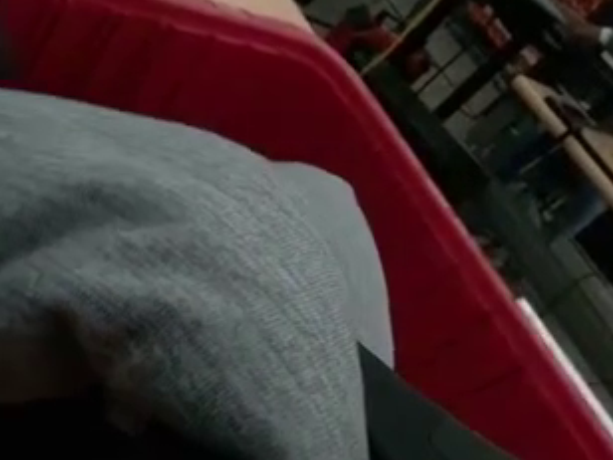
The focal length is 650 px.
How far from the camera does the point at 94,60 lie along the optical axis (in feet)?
1.039

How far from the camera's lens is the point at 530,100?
228.4 cm

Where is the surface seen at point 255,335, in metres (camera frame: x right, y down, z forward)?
(-0.006, 0.011, 0.068)

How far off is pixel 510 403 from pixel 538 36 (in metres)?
2.750

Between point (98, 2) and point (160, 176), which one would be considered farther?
point (98, 2)

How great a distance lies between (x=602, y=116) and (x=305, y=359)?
287.3 centimetres

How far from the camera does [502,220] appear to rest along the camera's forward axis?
7.405ft

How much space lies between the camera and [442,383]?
0.393 m

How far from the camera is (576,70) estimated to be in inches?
109.56

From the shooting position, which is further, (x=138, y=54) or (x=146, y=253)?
(x=138, y=54)

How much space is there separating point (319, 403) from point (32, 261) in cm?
3.7

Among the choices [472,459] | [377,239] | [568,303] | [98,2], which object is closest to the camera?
[472,459]

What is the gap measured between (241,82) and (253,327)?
1.141ft

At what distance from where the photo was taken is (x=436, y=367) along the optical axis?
1.299 feet

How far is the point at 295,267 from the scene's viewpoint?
0.075m

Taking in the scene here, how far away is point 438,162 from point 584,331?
71.5 cm

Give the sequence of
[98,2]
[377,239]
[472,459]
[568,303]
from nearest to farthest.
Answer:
[472,459], [98,2], [377,239], [568,303]

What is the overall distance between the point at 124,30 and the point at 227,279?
0.916 feet

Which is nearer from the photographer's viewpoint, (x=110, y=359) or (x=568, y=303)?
(x=110, y=359)

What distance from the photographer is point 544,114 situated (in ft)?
7.417

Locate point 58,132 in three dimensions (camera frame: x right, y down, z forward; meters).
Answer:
(-0.033, -0.013, 0.082)

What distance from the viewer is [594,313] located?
217.5 centimetres

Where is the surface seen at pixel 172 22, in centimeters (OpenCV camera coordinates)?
(-7.0, -10.7, 32.9)
